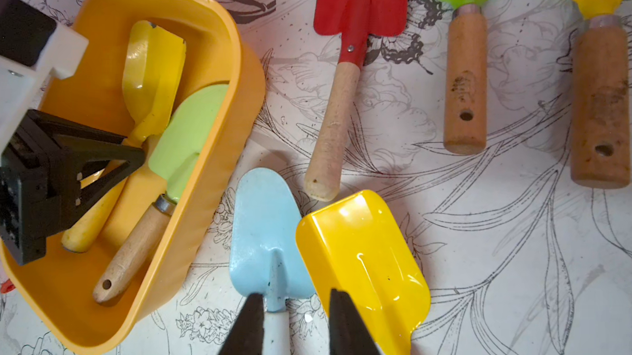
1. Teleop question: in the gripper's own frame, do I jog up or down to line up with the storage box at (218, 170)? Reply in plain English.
In the tool frame, pointing straight at the storage box at (218, 170) requires the gripper to move down.
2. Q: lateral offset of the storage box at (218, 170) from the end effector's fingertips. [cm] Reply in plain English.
Relative to the jaws, the side-to-side position of the storage box at (218, 170) is 5.6 centimeters left.
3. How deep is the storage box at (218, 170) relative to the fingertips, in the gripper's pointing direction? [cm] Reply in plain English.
Along the tool axis, the storage box at (218, 170) sits beyond the tool tip by 11.9 centimeters.
